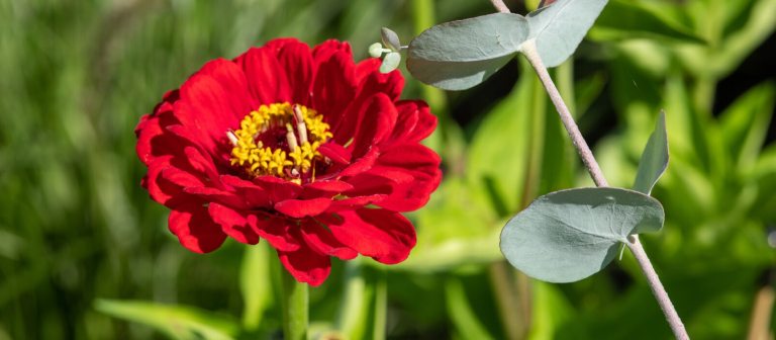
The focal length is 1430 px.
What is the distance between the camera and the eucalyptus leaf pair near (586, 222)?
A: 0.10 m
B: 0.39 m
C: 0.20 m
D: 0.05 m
B: 0.39 m
